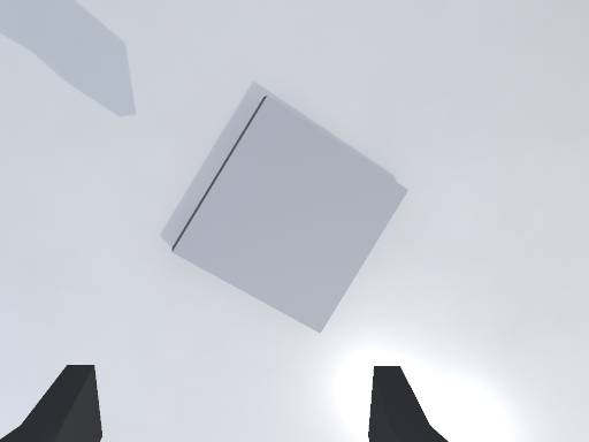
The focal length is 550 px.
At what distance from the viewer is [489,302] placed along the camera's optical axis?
0.297m

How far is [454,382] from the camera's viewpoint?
0.985ft

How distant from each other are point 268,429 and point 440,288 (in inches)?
4.48

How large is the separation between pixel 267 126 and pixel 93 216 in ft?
0.285

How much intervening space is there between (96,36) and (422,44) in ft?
0.491

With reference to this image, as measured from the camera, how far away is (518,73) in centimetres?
28.1

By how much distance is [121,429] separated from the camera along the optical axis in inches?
10.34

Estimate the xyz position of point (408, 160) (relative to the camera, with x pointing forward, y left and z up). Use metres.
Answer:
(0.274, -0.057, 0.030)

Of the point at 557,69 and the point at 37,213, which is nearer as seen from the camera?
the point at 37,213

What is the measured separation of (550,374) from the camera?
0.314 meters

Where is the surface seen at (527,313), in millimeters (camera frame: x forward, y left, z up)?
(304, -128, -51)

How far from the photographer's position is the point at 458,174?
282 millimetres

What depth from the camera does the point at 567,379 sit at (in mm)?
317

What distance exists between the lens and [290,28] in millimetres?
252

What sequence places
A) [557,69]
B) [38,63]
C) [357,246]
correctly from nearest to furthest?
[38,63] → [357,246] → [557,69]

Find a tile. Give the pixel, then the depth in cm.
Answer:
(290, 216), 25.5 cm

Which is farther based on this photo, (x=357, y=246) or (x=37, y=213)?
(x=357, y=246)

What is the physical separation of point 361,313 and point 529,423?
12.5cm
